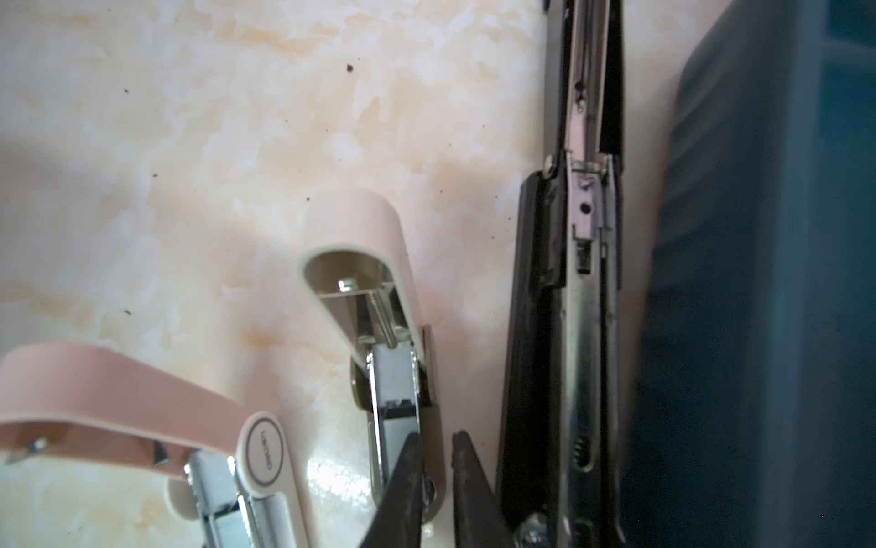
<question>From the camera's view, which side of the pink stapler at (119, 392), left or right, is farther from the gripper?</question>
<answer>left</answer>
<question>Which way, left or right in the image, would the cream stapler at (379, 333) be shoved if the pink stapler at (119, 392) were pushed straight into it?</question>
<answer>right</answer>
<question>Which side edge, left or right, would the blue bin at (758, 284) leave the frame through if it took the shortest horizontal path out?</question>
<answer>right</answer>
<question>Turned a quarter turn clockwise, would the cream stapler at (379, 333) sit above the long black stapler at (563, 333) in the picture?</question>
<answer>yes</answer>
